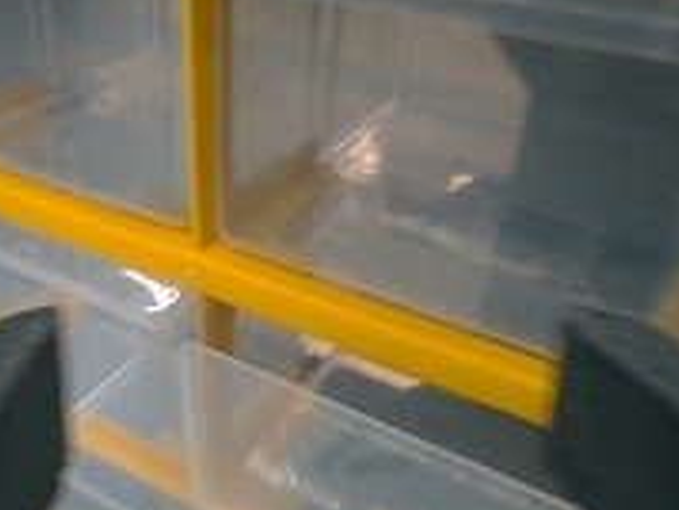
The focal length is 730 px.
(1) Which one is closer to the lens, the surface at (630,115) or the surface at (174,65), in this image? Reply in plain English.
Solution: Of the surface at (630,115) and the surface at (174,65), the shallower in depth is the surface at (630,115).
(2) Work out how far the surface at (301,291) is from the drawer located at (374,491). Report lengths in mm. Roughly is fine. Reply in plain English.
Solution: The distance of the surface at (301,291) from the drawer located at (374,491) is about 55 mm.
